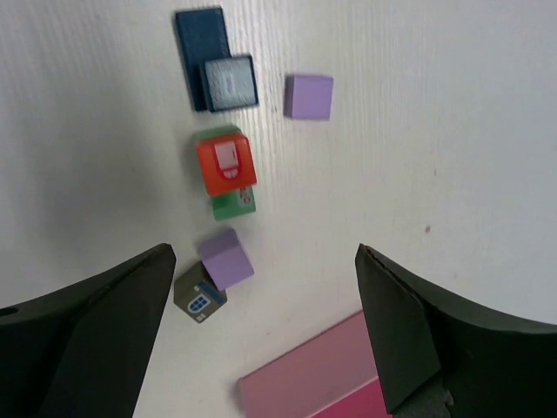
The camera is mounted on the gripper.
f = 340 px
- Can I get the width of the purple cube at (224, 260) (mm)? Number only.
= 30
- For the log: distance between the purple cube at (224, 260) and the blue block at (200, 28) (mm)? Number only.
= 154
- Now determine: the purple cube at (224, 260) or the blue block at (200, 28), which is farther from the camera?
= purple cube
